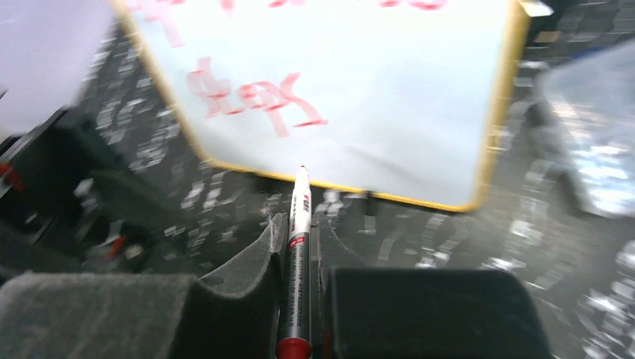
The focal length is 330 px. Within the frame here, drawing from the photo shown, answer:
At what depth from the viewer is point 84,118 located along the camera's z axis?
219 mm

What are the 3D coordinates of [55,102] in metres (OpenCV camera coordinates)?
(-0.533, -0.164, 0.652)

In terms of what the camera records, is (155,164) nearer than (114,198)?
No

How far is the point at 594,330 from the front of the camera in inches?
11.20

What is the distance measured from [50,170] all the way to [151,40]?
0.584ft

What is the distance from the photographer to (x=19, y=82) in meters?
0.594

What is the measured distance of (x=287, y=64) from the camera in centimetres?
27.9

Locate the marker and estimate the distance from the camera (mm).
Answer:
(297, 239), 110 mm

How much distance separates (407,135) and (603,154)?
0.539 feet

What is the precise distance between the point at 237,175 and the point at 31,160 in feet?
0.870

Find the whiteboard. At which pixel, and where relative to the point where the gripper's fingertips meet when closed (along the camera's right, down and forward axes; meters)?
[374, 105], offset (0.055, -0.083, 0.123)

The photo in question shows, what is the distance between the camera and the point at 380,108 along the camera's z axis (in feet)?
0.894

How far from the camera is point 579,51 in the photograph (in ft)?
1.060

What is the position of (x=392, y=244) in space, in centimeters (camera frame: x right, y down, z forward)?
(8.2, 6.9, 36.2)

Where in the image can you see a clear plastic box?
(591, 149)

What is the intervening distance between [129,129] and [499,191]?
0.575m

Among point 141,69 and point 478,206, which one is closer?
point 478,206

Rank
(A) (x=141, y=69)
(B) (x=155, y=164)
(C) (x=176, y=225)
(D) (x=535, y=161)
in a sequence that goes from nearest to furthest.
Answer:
1. (C) (x=176, y=225)
2. (D) (x=535, y=161)
3. (B) (x=155, y=164)
4. (A) (x=141, y=69)

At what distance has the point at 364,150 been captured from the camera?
0.313m

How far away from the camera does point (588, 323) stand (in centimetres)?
28.7
